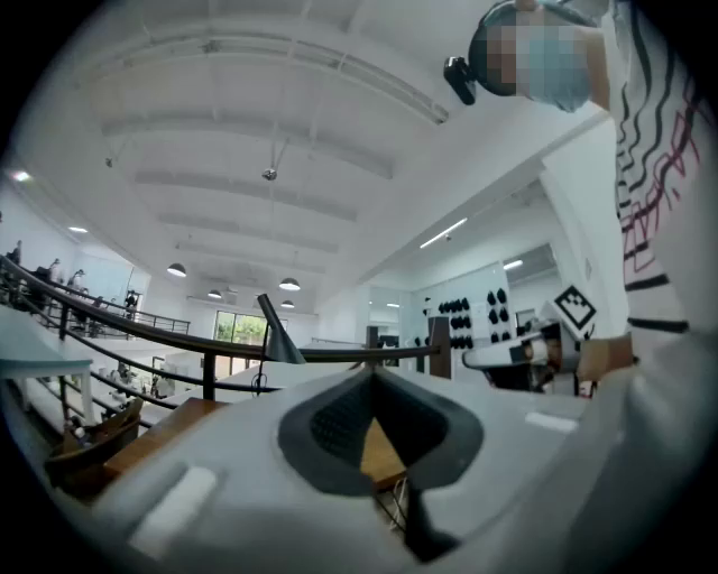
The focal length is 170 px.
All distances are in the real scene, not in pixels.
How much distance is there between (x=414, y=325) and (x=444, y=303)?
3.906ft

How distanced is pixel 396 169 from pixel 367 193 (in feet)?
2.82

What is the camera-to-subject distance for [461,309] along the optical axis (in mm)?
3316

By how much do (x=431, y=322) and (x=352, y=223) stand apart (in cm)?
332.0

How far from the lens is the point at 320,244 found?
16.072 feet

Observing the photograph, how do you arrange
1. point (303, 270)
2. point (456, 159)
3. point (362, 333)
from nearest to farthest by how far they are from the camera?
point (456, 159), point (362, 333), point (303, 270)

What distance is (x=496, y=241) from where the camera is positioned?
2723 millimetres

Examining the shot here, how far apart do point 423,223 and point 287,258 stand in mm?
4845

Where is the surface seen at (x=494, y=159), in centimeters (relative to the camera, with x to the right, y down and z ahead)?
(107.7, -105.4, 100.9)

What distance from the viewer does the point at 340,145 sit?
7.154 ft

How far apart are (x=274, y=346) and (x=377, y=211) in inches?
119.96

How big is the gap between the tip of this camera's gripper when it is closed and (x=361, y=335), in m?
3.83

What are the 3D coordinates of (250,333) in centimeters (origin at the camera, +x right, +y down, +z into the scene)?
(-492.3, 206.8, 636.9)

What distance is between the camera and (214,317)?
581.1 centimetres

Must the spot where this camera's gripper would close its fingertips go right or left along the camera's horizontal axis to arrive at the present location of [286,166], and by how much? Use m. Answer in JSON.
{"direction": "left", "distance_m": 1.417}

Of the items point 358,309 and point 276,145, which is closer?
point 276,145

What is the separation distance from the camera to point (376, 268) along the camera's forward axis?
9.416 feet

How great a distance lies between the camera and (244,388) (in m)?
0.73

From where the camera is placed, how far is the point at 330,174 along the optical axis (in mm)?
2779

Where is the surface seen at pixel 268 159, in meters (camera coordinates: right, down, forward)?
(-1.696, -2.227, 2.343)

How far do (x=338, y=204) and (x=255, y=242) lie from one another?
114.18 inches

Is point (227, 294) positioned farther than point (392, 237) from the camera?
Yes

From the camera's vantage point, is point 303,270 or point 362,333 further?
point 303,270

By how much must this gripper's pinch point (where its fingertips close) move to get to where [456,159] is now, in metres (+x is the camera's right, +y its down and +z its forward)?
(0.944, -1.376, 1.297)

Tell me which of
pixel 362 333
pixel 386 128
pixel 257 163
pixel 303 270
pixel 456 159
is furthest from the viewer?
pixel 303 270

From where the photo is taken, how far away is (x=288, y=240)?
452.0cm

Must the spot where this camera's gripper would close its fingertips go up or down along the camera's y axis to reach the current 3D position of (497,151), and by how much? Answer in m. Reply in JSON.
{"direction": "up", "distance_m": 1.173}
